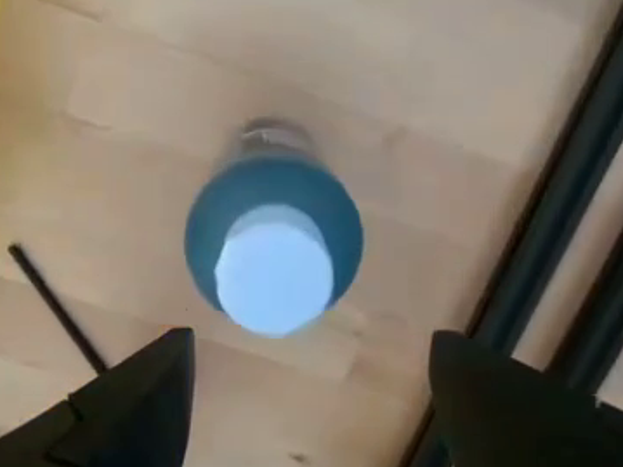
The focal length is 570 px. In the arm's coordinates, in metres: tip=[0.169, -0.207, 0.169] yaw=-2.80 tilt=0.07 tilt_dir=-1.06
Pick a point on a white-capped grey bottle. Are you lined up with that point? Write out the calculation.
White-capped grey bottle: at (273, 263)
Where the gripper would land: (313, 311)
Offset right in the picture ~ -0.010 m
Offset up in the picture ~ 0.012 m
Picture right, in the arm's axes = (cos(yaw), sin(yaw)) = (cos(-2.80), sin(-2.80)) = (-0.942, -0.335)
Picture up, in the arm's axes = (-sin(yaw), cos(yaw)) = (0.335, -0.942)
Move = offset right * picture right + offset up * picture up = -0.010 * (-0.942, -0.335) + 0.012 * (0.335, -0.942) = (0.013, -0.008) m
Goal = tip + move = (0.169, -0.207) + (0.013, -0.008) = (0.182, -0.215) m
Length of the move = sqrt(0.013**2 + (-0.008)**2) = 0.015 m
Lined up (within 0.02 m)? 0.015 < 0.02, so yes
